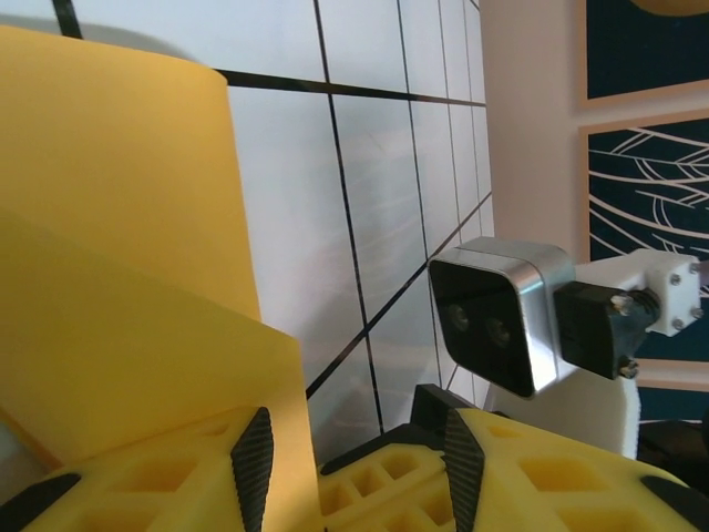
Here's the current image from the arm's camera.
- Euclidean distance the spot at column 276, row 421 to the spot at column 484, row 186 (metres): 0.439
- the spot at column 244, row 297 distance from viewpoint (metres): 0.108
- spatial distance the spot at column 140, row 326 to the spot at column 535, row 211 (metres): 0.592
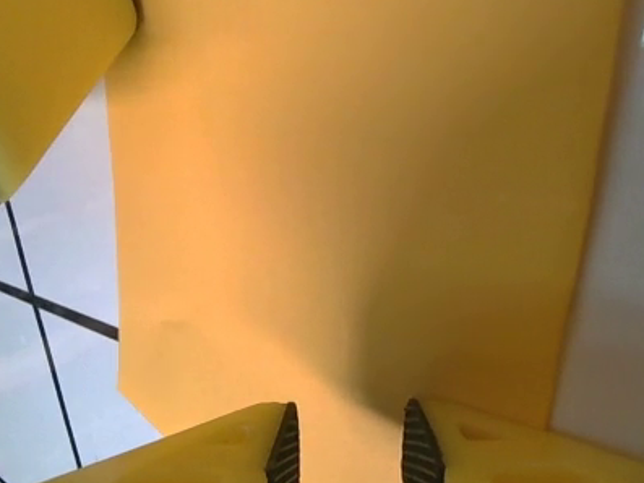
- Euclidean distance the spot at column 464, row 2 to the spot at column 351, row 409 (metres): 0.065
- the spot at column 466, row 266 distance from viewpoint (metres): 0.080
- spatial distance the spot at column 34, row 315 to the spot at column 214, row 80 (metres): 0.120
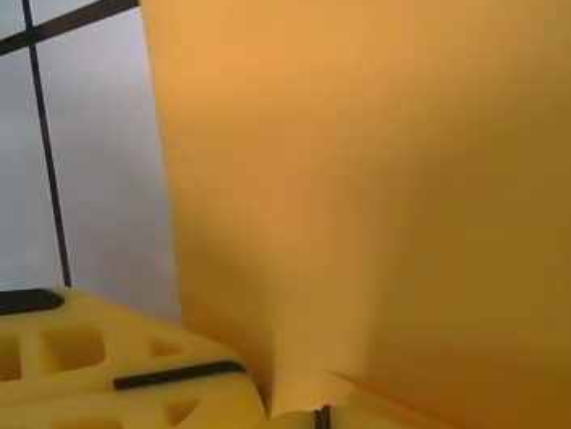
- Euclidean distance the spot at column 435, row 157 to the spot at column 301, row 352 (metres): 0.043
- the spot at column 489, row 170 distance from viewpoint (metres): 0.079
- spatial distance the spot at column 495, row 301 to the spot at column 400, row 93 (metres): 0.030
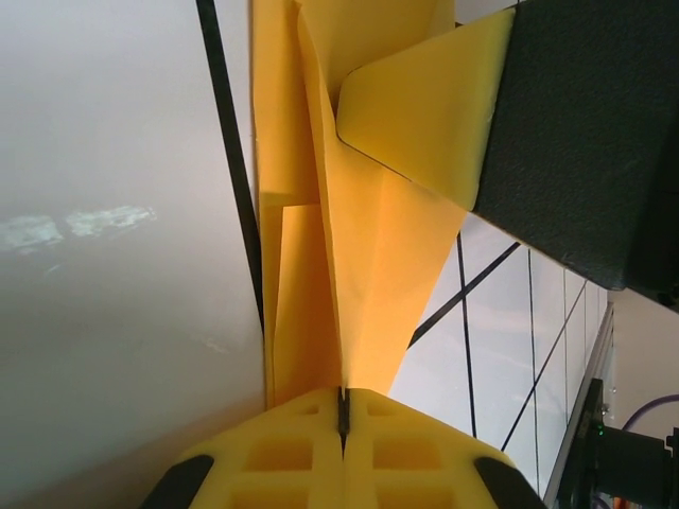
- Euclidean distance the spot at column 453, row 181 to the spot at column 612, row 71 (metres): 0.031
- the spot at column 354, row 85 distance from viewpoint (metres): 0.094
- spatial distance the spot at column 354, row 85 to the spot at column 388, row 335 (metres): 0.070
